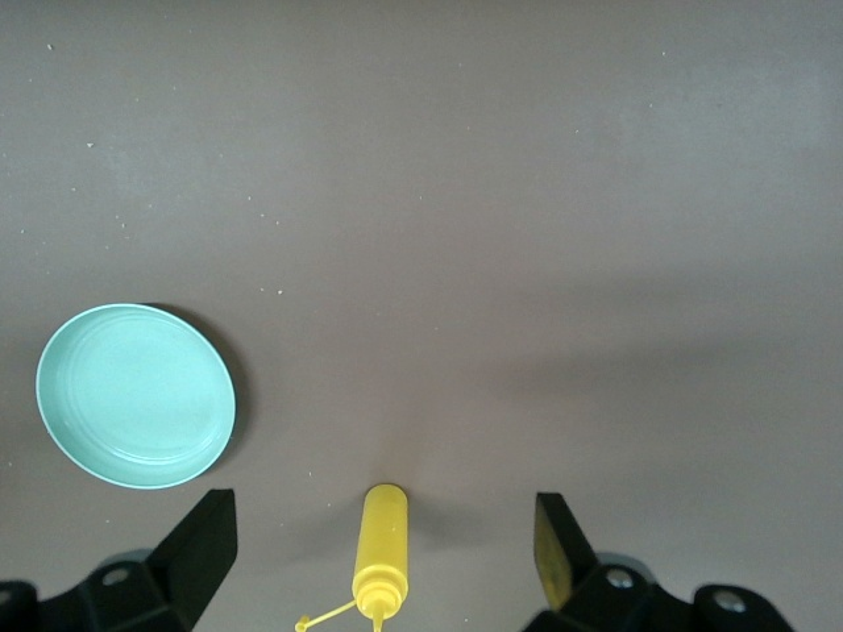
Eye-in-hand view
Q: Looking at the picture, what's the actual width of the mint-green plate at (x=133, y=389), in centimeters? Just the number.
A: 19.9
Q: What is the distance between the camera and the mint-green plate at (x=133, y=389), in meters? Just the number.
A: 0.531
